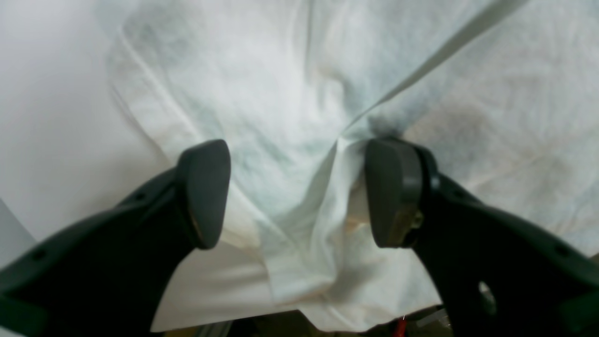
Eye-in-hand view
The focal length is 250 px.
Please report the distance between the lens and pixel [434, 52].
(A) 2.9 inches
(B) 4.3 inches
(B) 4.3 inches

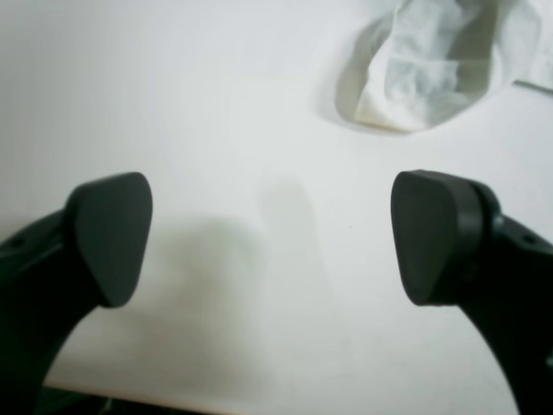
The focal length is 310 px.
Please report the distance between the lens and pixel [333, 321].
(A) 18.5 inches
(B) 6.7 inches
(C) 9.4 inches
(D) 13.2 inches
(B) 6.7 inches

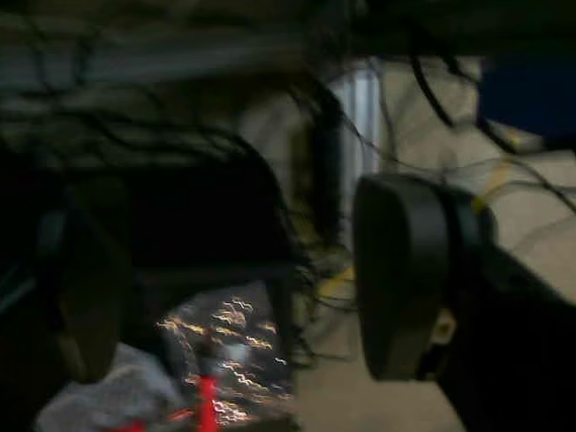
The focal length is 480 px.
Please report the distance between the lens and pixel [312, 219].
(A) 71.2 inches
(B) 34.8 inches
(B) 34.8 inches

